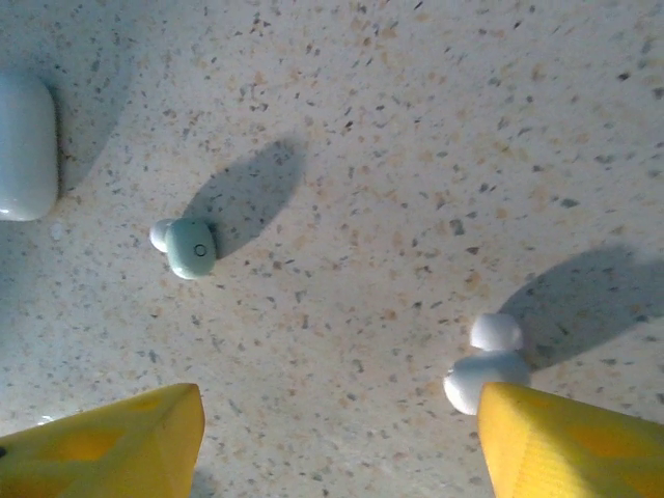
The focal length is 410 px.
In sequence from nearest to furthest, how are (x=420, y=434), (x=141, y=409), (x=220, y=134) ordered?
(x=141, y=409), (x=420, y=434), (x=220, y=134)

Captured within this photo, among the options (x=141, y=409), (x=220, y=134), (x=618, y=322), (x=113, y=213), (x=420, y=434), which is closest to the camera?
(x=141, y=409)

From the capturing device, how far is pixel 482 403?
0.09 m

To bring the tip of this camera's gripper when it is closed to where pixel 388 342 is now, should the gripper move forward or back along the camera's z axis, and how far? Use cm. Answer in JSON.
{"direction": "forward", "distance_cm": 3.0}

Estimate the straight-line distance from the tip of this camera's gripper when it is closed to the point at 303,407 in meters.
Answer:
0.05

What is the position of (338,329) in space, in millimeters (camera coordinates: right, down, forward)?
(2, 24, 129)

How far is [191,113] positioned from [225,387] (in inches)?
3.91

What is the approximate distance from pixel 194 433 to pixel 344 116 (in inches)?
3.74

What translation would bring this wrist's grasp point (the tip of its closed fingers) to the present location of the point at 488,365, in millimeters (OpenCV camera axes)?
(38, -6, 11)

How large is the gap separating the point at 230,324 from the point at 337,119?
78 millimetres

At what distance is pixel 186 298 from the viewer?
0.494 ft

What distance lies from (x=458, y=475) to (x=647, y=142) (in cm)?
10.2

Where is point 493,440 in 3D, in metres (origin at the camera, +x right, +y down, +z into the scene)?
(0.034, 0.040, 0.085)

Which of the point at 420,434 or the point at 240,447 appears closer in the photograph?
the point at 420,434

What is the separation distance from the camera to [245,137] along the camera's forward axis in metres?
0.14

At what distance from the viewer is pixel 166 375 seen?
0.16 m

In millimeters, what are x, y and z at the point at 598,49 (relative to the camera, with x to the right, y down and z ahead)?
(65, -50, 99)

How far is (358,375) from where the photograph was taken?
0.13 m

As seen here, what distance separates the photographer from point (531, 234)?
0.11 metres

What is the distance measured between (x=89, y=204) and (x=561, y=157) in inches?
6.75

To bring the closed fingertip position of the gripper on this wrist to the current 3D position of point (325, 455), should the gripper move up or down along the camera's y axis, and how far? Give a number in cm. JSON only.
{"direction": "down", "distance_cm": 3.2}

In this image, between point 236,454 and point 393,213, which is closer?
point 393,213

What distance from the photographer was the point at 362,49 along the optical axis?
0.397 ft

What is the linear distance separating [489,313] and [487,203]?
0.100ft

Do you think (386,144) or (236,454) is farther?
(236,454)

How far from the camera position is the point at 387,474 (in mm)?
125

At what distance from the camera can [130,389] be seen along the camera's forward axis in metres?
0.16
